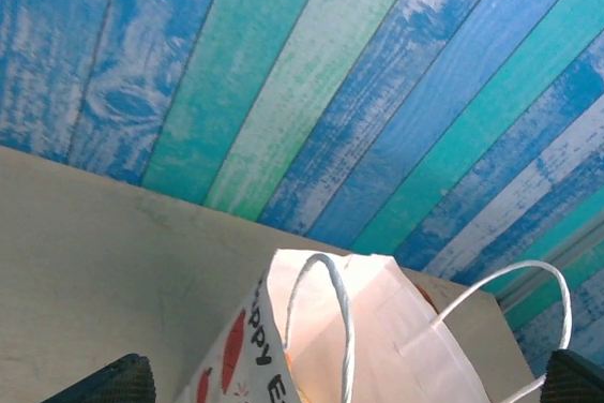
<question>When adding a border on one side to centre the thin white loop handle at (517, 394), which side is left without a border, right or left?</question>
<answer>left</answer>
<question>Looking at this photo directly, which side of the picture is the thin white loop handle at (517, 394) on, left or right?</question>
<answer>right</answer>
